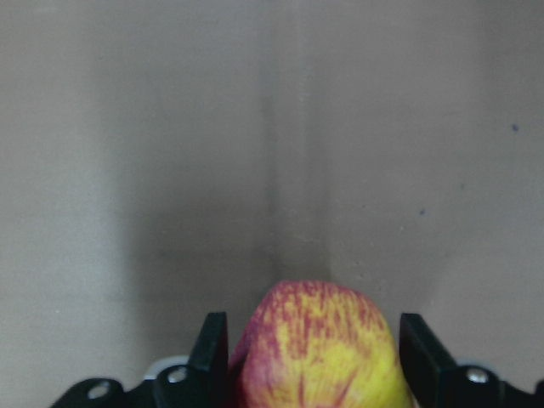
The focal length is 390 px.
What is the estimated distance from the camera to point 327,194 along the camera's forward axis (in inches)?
6.42

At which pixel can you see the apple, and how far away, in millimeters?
[318,348], 115 millimeters

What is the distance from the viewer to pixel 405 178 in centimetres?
16.0

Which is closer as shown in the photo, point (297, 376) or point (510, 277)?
point (297, 376)

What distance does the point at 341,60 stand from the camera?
0.508 feet

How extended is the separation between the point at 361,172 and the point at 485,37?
0.069 metres

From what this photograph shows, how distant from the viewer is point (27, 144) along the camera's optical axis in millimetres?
170

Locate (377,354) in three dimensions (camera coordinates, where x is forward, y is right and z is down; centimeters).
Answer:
(12.2, 3.2, 4.7)

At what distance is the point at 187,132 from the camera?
0.164 m

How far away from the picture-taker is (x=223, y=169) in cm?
16.5

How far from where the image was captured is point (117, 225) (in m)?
0.172

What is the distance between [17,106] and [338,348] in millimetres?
163

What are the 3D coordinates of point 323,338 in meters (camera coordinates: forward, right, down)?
(0.117, 0.014, 0.040)

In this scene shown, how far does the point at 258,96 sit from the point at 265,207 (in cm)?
4.6

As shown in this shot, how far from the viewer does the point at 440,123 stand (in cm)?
15.6

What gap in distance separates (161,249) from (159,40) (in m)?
0.087

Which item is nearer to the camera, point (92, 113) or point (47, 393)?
point (92, 113)

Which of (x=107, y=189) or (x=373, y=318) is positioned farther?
(x=107, y=189)
